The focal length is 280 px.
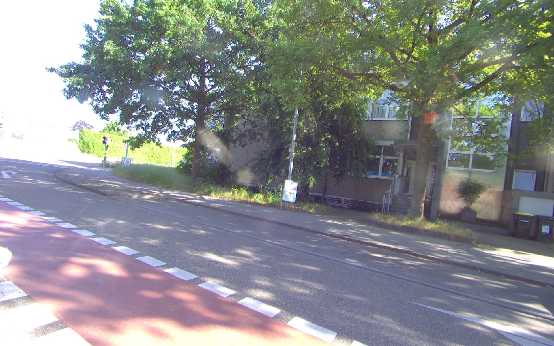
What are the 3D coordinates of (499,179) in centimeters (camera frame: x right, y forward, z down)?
(1201, 1545, -8)

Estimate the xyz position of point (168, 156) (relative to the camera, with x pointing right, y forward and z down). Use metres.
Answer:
(-30.50, 78.90, -6.40)

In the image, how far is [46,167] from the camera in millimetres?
21328

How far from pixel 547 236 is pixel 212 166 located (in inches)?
659

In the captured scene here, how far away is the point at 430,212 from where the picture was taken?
14739 mm

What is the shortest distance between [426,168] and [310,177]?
5054 mm

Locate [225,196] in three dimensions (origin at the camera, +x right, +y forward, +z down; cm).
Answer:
(-257, 1385, 73)

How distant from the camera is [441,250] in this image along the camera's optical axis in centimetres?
779

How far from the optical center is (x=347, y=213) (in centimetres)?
1469

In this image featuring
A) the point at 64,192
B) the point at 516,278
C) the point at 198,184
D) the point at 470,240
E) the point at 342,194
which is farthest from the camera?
the point at 342,194

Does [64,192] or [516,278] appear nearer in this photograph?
[516,278]

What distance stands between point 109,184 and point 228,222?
28.9ft

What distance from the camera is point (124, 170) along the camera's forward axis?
19163 millimetres

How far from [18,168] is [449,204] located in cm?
2674

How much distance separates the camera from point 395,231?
9677 millimetres

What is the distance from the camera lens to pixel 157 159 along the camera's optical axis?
249ft

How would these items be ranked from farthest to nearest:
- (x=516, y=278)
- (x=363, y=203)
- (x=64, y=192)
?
(x=363, y=203)
(x=64, y=192)
(x=516, y=278)

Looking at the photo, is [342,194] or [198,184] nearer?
[198,184]

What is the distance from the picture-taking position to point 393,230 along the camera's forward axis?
9.93 meters

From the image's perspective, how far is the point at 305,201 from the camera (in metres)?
15.8

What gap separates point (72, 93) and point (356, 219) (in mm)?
14158

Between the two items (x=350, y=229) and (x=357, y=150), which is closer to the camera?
(x=350, y=229)

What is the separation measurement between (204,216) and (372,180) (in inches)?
519
